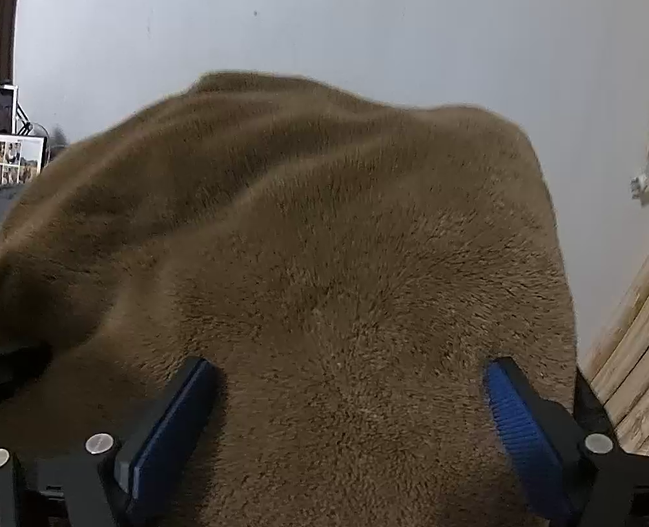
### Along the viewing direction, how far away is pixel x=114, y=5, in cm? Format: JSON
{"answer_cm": 68.3}

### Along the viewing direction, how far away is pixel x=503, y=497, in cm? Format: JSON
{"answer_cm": 8.4}

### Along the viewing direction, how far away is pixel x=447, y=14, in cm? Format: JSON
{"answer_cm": 60.0}

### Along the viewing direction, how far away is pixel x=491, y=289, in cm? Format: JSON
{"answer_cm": 12.2}

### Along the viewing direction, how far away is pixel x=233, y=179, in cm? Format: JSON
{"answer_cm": 15.7}

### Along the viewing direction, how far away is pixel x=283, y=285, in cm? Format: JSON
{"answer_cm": 12.9}

